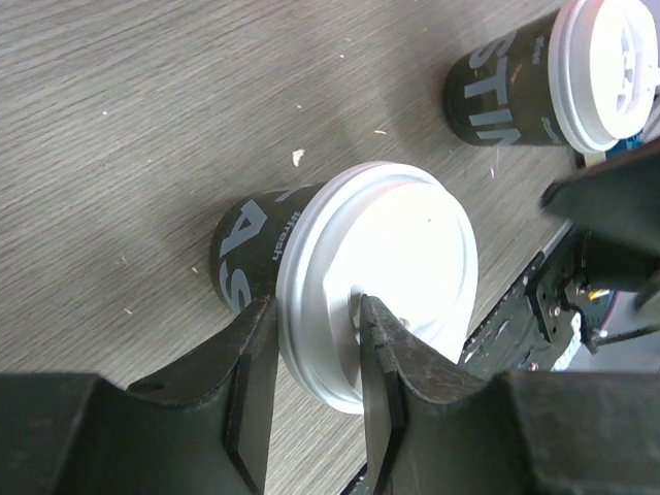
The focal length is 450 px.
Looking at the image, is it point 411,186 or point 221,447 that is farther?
point 411,186

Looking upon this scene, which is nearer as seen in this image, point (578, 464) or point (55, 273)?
point (578, 464)

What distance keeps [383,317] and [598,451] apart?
0.09m

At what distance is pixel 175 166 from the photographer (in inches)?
8.05

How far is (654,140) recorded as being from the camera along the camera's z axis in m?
0.16

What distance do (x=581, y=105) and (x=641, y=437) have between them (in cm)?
25.9

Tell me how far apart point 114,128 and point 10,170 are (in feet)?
0.14

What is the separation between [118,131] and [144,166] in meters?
0.02

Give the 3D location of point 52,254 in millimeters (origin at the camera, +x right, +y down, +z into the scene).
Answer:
(-112, 3, 176)

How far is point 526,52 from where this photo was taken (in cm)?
25.3

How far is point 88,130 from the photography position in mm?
181

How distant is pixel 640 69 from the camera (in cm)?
26.3

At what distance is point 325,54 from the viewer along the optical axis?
0.829 ft

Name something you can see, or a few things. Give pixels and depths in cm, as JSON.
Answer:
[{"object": "lid", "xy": [392, 249], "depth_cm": 14.7}]

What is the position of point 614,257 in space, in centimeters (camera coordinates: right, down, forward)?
(26.0, 0.9, 40.9)

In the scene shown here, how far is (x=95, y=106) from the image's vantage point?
0.18m

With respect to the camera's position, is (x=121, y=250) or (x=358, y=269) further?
(x=121, y=250)

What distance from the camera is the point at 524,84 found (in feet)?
0.84
